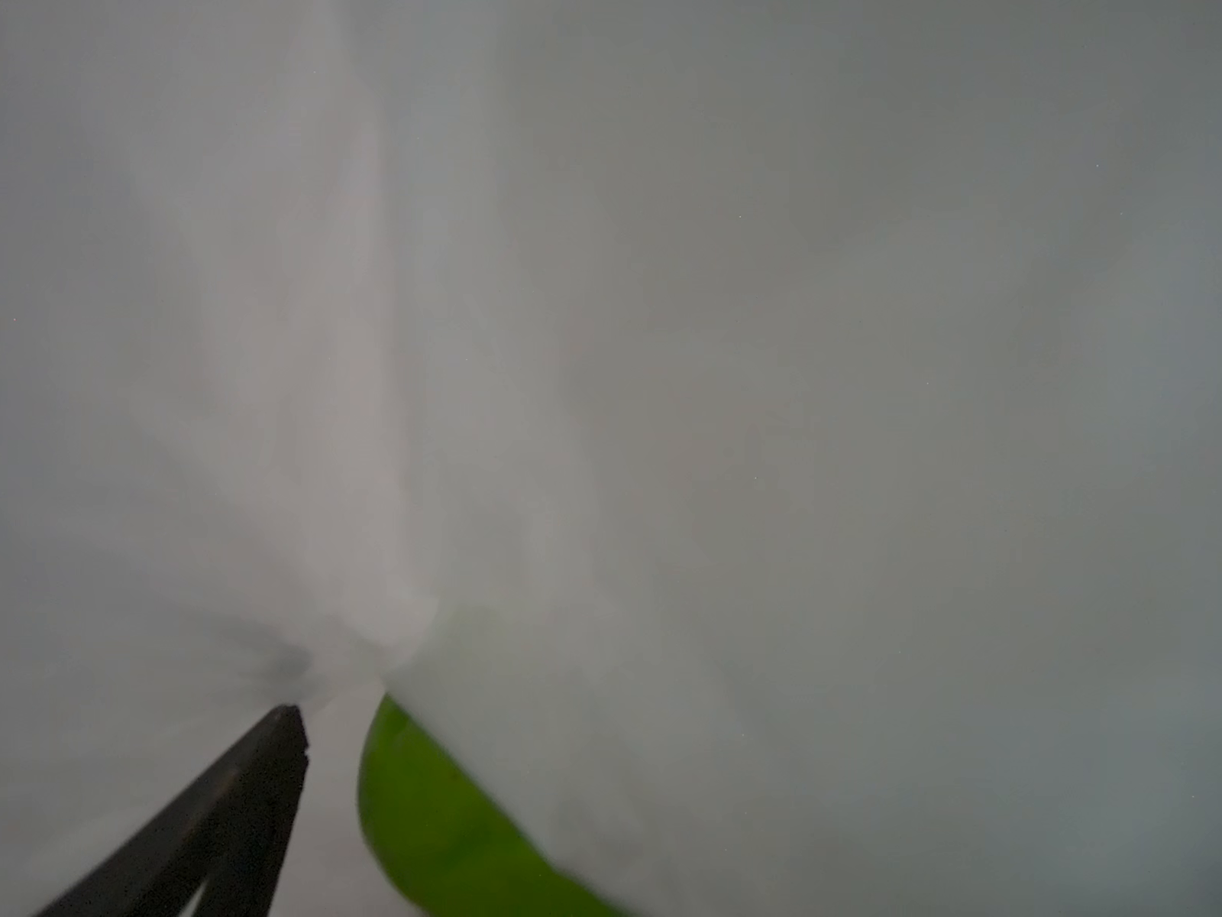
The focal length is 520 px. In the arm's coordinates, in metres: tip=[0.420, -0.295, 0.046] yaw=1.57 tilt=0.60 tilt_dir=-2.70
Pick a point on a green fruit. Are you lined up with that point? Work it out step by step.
Green fruit: at (439, 826)
Where the gripper would land, going straight down: (575, 671)
Gap right in the image ≈ -0.034 m
Gap up in the image ≈ -0.036 m
Image right, in the arm's axes = (cos(yaw), sin(yaw)) = (cos(1.57), sin(1.57)) = (0.001, 1.000)
Image up, in the arm's axes = (-sin(yaw), cos(yaw)) = (-1.000, 0.001)
Move = gap right × image right + gap up × image up = -0.034 × (0.001, 1.000) + (-0.036) × (-1.000, 0.001) = (0.036, -0.034) m
Goal = tip + move = (0.420, -0.295) + (0.036, -0.034) = (0.456, -0.329) m
Distance to move = √(0.036² + (-0.034)²) = 0.050 m
Lined up (within 0.02 m)? 0.050 ≥ 0.02, so no
